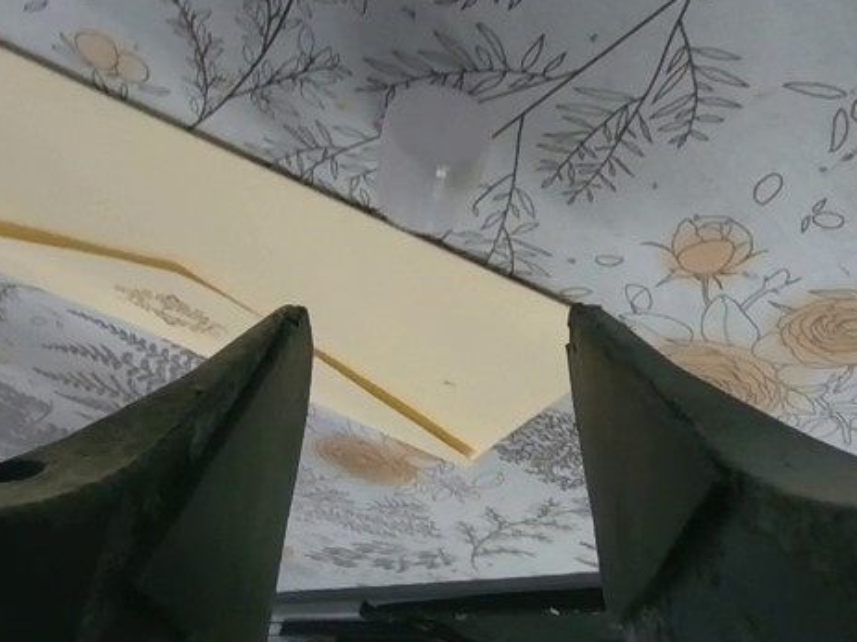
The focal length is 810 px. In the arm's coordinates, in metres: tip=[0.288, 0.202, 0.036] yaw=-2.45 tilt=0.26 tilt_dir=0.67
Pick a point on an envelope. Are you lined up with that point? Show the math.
Envelope: at (114, 199)
Going straight down, the gripper lands at: (482, 193)
Gap right in the picture ≈ -0.094 m
Gap up in the picture ≈ -0.024 m
Picture right, in the arm's axes = (cos(yaw), sin(yaw)) = (cos(-2.45), sin(-2.45)) = (-0.770, -0.638)
Picture up, in the arm's axes = (-sin(yaw), cos(yaw)) = (0.638, -0.770)
Move = gap right × picture right + gap up × picture up = -0.094 × (-0.770, -0.638) + (-0.024) × (0.638, -0.770) = (0.057, 0.078) m
Goal = tip + move = (0.288, 0.202) + (0.057, 0.078) = (0.345, 0.280) m
Distance to move = √(0.057² + 0.078²) = 0.097 m
Lined up (within 0.02 m)? 0.097 ≥ 0.02, so no
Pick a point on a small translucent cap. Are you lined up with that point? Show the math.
Small translucent cap: at (429, 156)
Going straight down, the gripper lands at: (482, 193)
Gap right in the picture ≈ -0.011 m
Gap up in the picture ≈ 0.010 m
Picture right, in the arm's axes = (cos(yaw), sin(yaw)) = (cos(-2.45), sin(-2.45)) = (-0.770, -0.638)
Picture up, in the arm's axes = (-sin(yaw), cos(yaw)) = (0.638, -0.770)
Move = gap right × picture right + gap up × picture up = -0.011 × (-0.770, -0.638) + 0.010 × (0.638, -0.770) = (0.015, -0.001) m
Goal = tip + move = (0.288, 0.202) + (0.015, -0.001) = (0.303, 0.201) m
Distance to move = √(0.015² + (-0.001)²) = 0.015 m
Lined up (within 0.02 m)? 0.015 < 0.02, so yes
